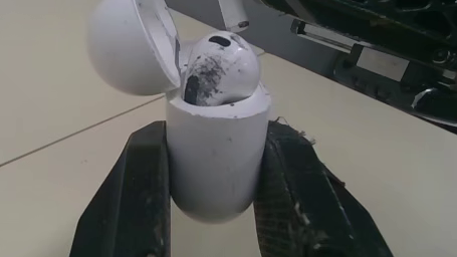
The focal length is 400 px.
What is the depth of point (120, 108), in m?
0.396
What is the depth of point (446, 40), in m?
0.090
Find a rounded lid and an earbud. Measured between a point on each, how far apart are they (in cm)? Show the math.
Rounded lid: at (133, 39), depth: about 6.8 cm
Earbud: at (222, 70), depth: about 7.1 cm
Offset in the image plane: about 1.6 cm
Depth offset = 7.1 - 6.8 = 0.3 cm
Straight-line distance = sqrt(offset in the image plane^2 + depth offset^2) = sqrt(1.6^2 + 0.3^2) = 1.6 cm
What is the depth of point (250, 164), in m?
0.075
